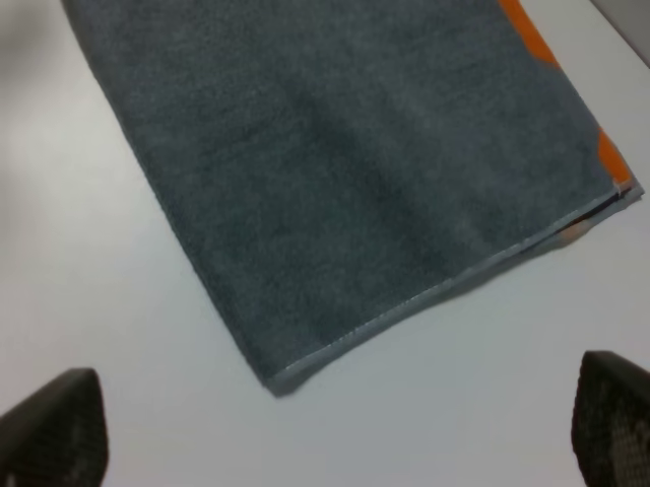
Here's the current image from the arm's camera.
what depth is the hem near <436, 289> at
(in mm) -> ~409 mm
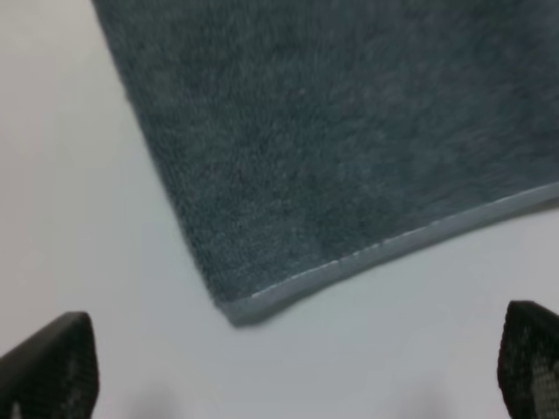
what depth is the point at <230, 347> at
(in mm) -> ~193 mm
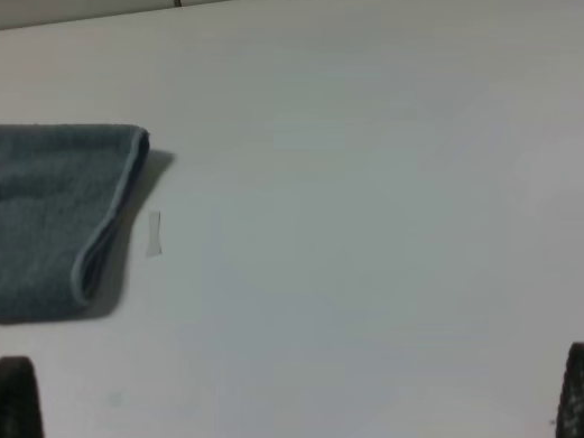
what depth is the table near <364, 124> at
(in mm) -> ~539 mm
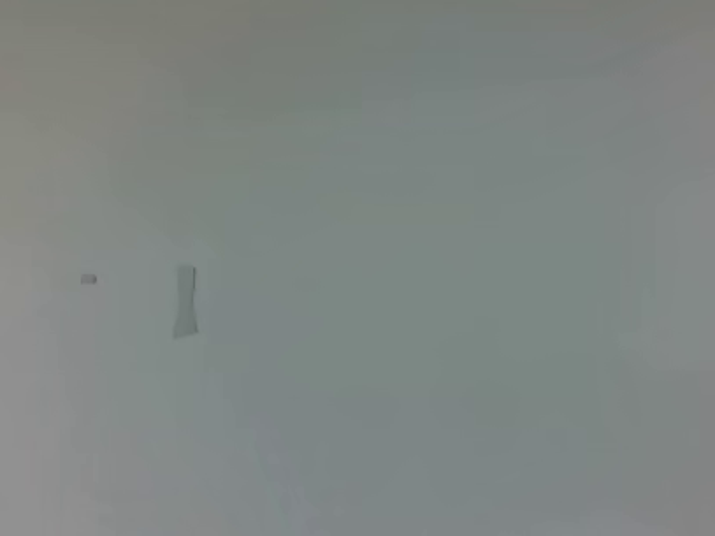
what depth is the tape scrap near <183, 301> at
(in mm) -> ~482 mm
